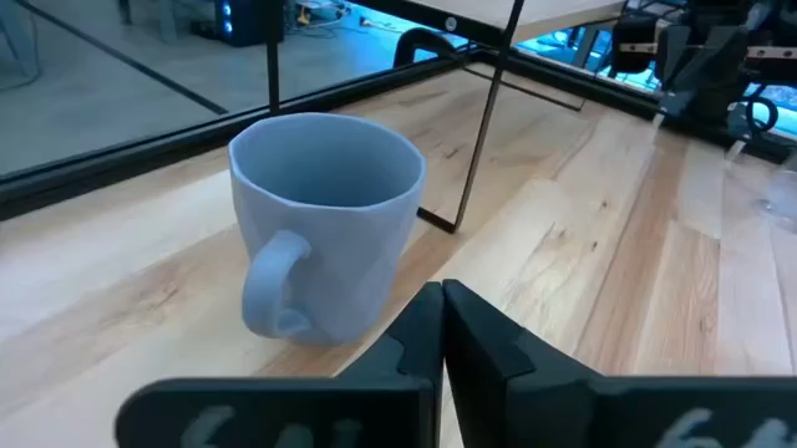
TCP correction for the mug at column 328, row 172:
51 millimeters left, then 9 millimeters up
